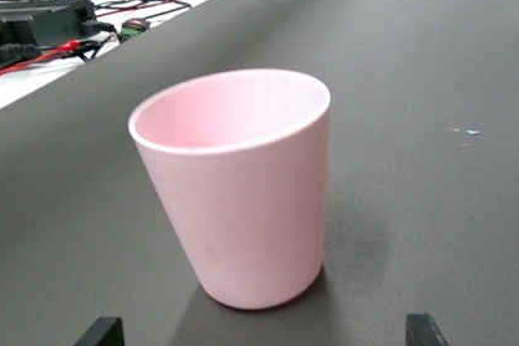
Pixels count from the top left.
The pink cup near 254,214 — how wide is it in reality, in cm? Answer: 6.3 cm
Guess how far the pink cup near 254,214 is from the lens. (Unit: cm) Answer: 17.0 cm
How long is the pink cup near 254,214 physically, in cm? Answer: 10.0 cm
